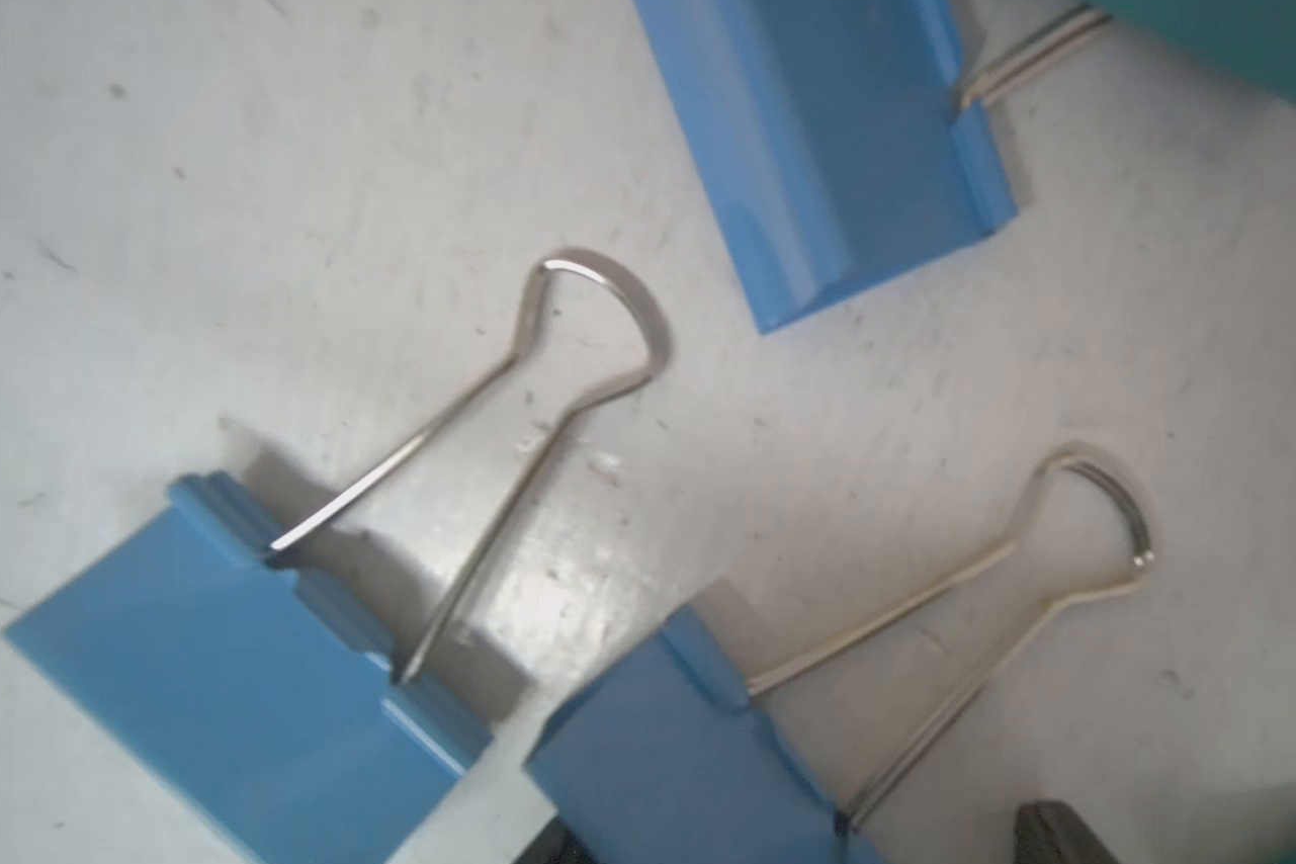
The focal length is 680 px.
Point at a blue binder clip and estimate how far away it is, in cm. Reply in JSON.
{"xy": [231, 664], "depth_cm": 8.5}
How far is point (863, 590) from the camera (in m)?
0.091
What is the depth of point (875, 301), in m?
0.086
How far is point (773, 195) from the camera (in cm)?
6.8
